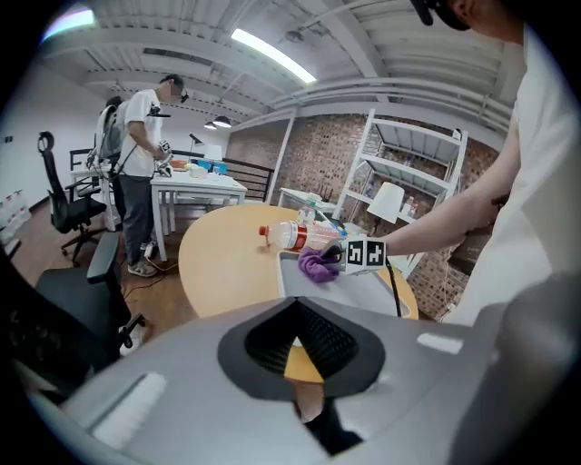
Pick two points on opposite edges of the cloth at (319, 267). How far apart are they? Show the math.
Actual span ≈ 12.0 cm
Edge pixels: (300, 256), (335, 277)
Apparent span = sqrt((335 - 300)^2 + (277 - 256)^2) = 41 px
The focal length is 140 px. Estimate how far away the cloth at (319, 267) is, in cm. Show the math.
Distance = focal length * actual span / apparent span = 140 * 12.0 / 41 = 41.0 cm
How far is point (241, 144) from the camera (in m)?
4.270
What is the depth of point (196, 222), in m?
0.452
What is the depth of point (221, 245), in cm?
39.0
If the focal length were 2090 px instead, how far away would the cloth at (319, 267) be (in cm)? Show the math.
Distance = focal length * actual span / apparent span = 2090 * 12.0 / 41 = 611.7 cm
